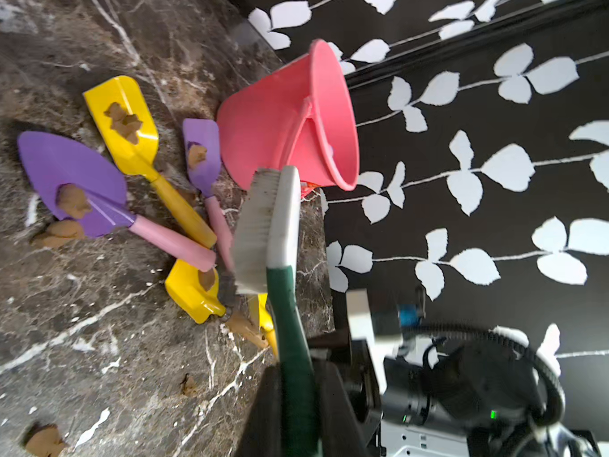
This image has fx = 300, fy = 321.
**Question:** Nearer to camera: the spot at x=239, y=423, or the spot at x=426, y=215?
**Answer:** spot at x=239, y=423

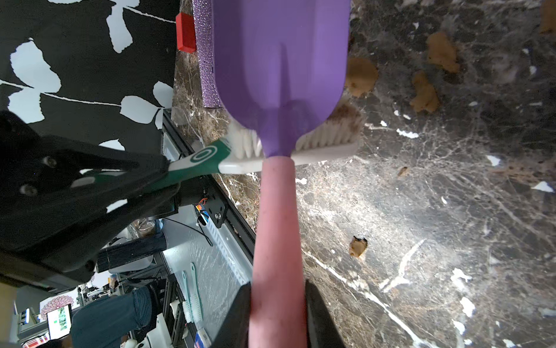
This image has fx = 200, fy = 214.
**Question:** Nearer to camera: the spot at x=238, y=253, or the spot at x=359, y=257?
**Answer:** spot at x=359, y=257

